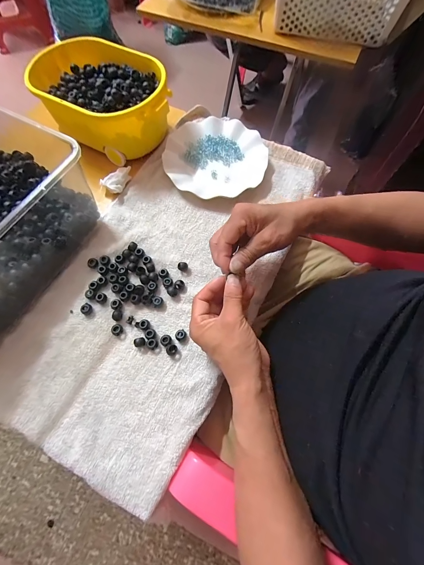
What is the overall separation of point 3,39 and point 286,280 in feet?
7.082

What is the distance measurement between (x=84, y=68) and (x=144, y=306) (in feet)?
1.493

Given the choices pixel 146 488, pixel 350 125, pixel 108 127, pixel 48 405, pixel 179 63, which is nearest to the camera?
pixel 146 488

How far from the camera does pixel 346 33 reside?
0.618m

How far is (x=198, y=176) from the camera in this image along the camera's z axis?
46.3 cm

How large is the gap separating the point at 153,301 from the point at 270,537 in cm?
28.1

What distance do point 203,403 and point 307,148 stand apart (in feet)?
4.080

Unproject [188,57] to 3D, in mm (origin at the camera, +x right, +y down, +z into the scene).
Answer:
(-132, -1285, 1456)

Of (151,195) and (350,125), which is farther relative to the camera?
(350,125)

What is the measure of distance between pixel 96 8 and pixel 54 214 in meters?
1.346

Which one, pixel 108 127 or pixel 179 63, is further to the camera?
pixel 179 63

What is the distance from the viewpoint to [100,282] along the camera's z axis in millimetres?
382

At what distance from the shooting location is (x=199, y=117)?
0.525 m

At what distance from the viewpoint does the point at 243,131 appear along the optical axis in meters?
0.484

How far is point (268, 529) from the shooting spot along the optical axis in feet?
0.761

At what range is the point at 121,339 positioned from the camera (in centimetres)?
36.0

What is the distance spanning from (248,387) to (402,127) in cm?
129.2

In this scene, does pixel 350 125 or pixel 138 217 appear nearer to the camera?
pixel 138 217

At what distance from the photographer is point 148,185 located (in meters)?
0.462

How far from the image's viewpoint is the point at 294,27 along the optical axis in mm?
628

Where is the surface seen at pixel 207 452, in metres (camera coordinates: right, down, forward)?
(-0.006, 0.236, 0.354)

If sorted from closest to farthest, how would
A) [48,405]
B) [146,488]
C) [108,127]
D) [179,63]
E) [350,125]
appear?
[146,488] → [48,405] → [108,127] → [350,125] → [179,63]

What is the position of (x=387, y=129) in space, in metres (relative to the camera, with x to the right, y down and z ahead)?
(0.722, -0.628, 1.048)
